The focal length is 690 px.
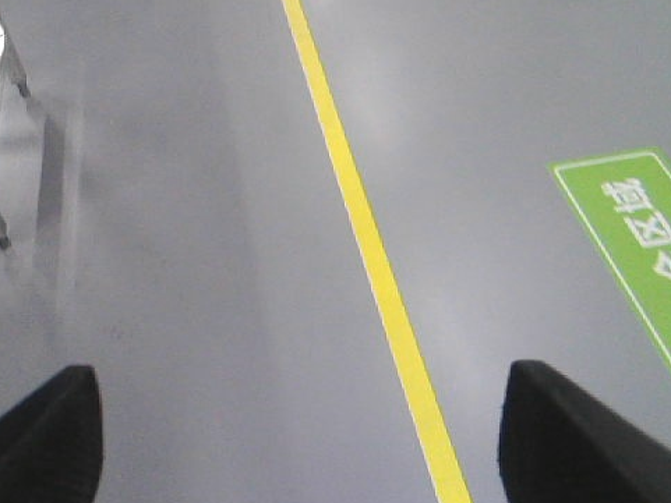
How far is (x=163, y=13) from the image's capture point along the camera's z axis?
6.748ft

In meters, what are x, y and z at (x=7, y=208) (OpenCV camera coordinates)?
(-0.751, -0.099, 1.560)

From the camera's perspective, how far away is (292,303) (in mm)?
1388

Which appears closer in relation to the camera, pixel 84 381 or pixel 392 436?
pixel 84 381

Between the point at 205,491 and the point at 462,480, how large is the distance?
0.425 metres

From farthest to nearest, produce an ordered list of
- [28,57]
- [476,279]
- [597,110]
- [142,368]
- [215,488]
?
1. [28,57]
2. [597,110]
3. [476,279]
4. [142,368]
5. [215,488]

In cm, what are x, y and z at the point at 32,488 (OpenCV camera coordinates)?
(-3.5, 2.8, 8.0)

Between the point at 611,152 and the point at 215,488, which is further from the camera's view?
the point at 611,152

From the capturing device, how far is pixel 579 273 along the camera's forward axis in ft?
4.700

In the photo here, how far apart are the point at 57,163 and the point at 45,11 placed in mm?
698

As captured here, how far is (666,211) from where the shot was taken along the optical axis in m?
1.544

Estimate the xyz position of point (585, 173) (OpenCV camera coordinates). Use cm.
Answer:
(57.2, -18.0, 161.5)

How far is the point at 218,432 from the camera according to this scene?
1217 millimetres

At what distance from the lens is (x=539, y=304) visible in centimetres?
138.6

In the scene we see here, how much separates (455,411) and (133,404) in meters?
0.580

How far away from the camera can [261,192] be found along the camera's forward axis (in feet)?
5.197

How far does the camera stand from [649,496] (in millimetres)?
80

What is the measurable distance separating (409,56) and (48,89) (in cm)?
98.6

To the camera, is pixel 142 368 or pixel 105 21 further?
pixel 105 21

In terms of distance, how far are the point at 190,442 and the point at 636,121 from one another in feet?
4.256

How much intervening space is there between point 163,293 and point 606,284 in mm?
894

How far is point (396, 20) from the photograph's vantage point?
2022 millimetres

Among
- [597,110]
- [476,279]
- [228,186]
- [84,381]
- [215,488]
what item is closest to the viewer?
[84,381]
